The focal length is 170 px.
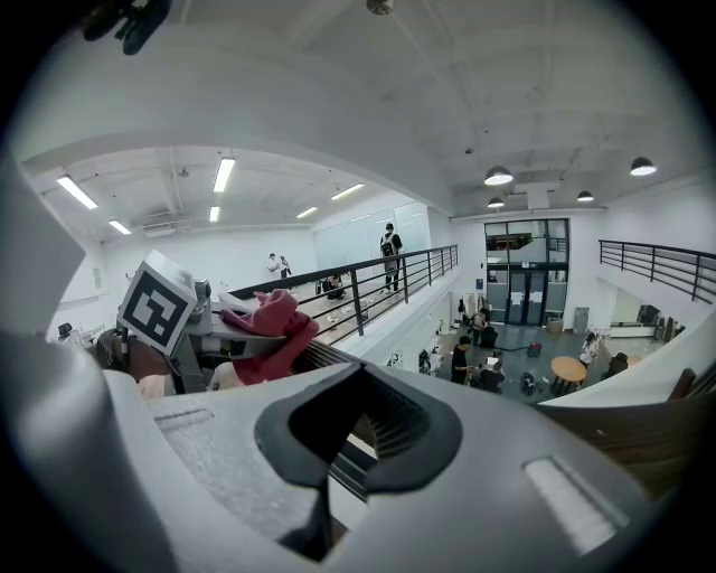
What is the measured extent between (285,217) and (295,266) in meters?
2.143

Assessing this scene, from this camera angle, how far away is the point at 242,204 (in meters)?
4.950

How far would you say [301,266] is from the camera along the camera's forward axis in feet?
24.060

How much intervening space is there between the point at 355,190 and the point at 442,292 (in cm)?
435.0

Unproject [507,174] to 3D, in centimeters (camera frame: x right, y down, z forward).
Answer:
(233.4, -176.9, 198.2)

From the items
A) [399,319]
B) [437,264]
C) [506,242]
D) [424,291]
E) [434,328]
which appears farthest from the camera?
[506,242]

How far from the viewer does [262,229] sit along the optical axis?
232.42 inches

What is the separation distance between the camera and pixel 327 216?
6497mm

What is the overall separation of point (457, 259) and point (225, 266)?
8979mm

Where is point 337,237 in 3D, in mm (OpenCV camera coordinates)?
(-1060, -1721, 6391)

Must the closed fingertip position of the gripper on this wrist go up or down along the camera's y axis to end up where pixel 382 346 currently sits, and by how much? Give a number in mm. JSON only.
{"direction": "down", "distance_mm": 705}

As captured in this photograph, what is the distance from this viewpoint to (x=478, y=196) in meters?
5.415

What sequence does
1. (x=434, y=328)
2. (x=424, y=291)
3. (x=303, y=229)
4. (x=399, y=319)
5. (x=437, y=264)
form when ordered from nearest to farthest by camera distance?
1. (x=399, y=319)
2. (x=424, y=291)
3. (x=434, y=328)
4. (x=437, y=264)
5. (x=303, y=229)

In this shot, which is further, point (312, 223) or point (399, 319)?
point (312, 223)

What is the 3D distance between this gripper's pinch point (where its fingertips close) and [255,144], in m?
1.695

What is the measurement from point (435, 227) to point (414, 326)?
3.337 meters

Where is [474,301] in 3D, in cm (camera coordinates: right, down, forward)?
(454.3, 80.9, 622.3)

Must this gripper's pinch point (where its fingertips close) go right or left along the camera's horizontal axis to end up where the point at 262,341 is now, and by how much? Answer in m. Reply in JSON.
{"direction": "left", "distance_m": 0.107}

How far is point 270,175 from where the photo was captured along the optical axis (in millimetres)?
3770

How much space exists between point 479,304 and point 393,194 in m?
5.445

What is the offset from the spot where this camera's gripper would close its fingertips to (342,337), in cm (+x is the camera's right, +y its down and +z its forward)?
(-23.3, 56.1, 170.1)

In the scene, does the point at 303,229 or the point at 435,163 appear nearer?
the point at 435,163

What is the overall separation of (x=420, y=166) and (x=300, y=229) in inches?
226.08

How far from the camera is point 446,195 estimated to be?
4.868 m

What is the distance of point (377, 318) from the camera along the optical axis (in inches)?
96.32

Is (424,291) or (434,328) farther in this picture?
(434,328)

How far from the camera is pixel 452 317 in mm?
7120
